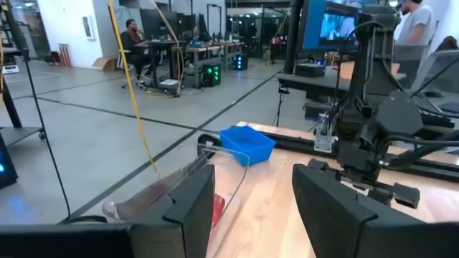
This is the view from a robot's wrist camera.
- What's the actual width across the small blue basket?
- 167 mm.
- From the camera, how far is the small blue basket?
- 751 mm.
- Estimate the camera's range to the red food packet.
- 457 mm.
